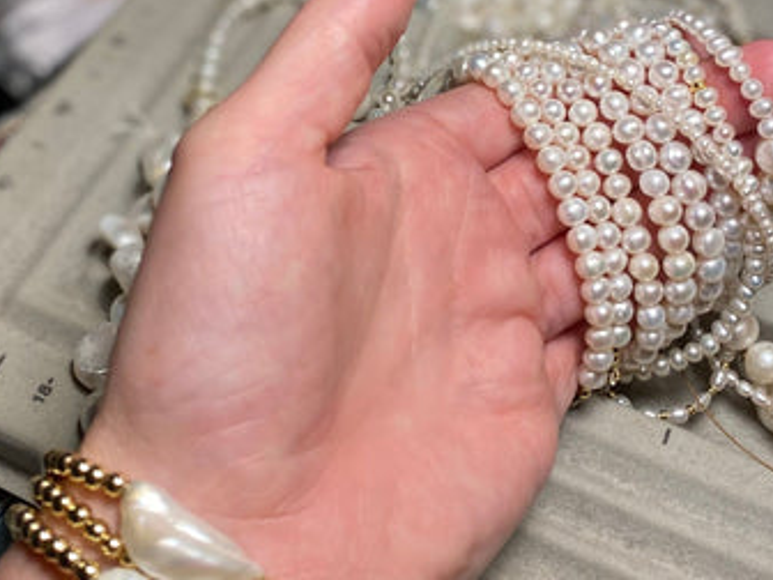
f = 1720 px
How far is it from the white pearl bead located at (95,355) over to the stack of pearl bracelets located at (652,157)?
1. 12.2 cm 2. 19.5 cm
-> 1.
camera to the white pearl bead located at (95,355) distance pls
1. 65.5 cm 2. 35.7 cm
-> 2.
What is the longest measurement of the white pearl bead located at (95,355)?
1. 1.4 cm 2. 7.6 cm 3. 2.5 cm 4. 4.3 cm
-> 1.
